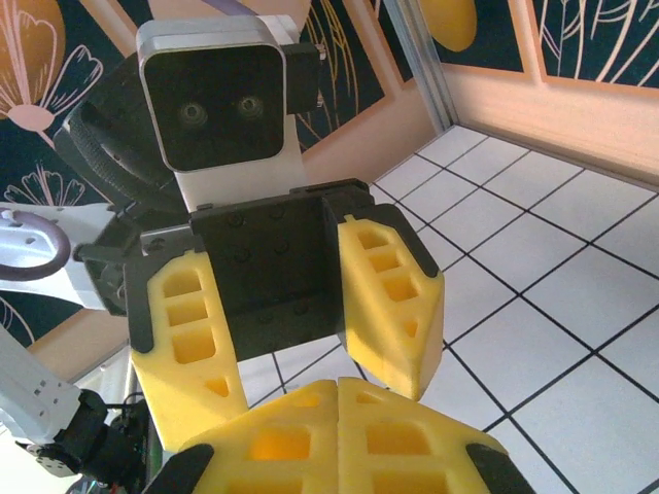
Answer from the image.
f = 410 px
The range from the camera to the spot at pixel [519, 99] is 62 cm.
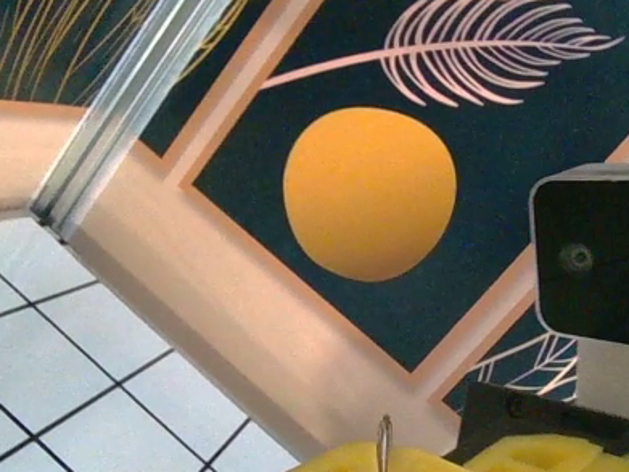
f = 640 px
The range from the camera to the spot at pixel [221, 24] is 66 cm.
